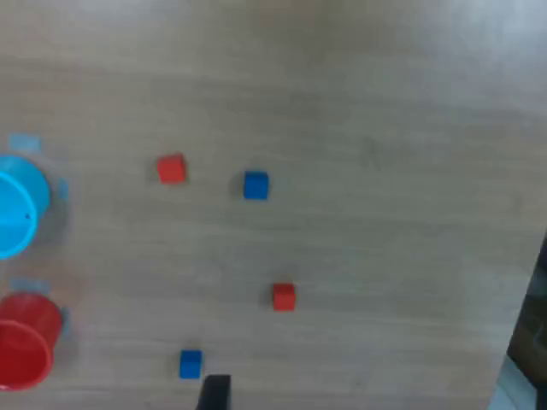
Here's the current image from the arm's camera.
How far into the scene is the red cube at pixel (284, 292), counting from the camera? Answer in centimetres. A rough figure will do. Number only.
63
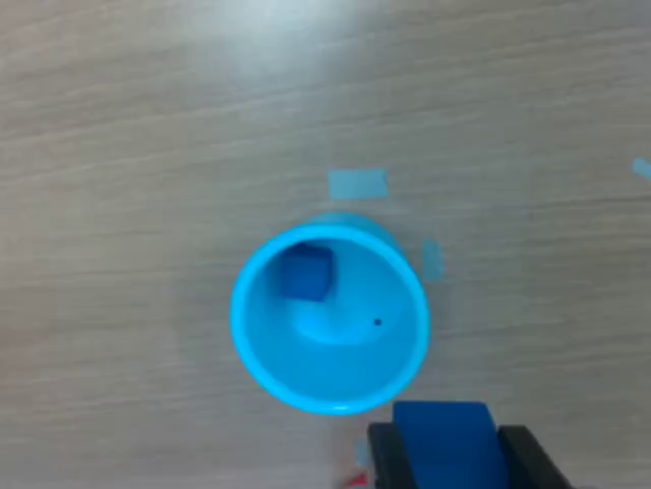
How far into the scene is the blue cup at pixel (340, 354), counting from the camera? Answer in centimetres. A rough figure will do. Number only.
37
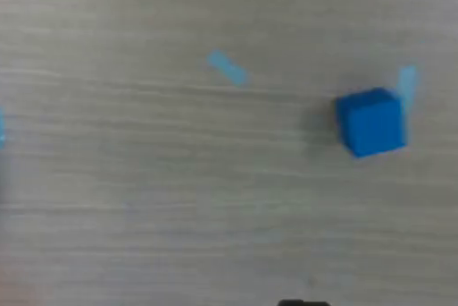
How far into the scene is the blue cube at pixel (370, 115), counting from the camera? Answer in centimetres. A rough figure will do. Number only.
26
